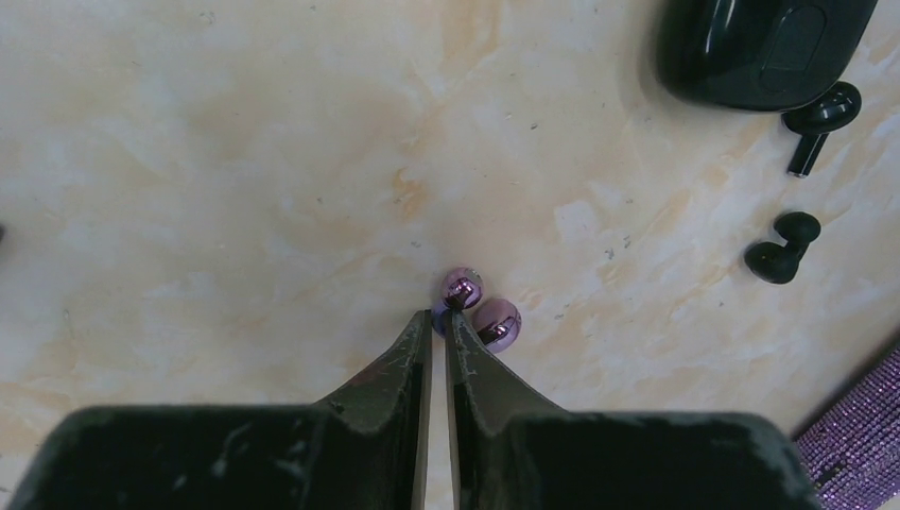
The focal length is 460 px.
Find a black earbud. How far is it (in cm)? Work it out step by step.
Location: (773, 260)
Edges: (759, 276), (814, 217)
Size in pixels = sqrt((814 - 759)^2 + (276 - 217)^2) = 81 px
True size: about 2.7 cm
Depth = focal length * true size / size in pixels = 460 * 2.7 / 81 = 15.3 cm
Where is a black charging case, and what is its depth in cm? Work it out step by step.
Location: (751, 53)
Edges: (657, 55), (851, 55)
Size in pixels = 851 - 657 = 194 px
True size: about 5.0 cm
Depth = focal length * true size / size in pixels = 460 * 5.0 / 194 = 11.9 cm
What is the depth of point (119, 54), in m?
0.100
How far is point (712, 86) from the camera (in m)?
0.116
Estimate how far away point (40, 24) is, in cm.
9.5
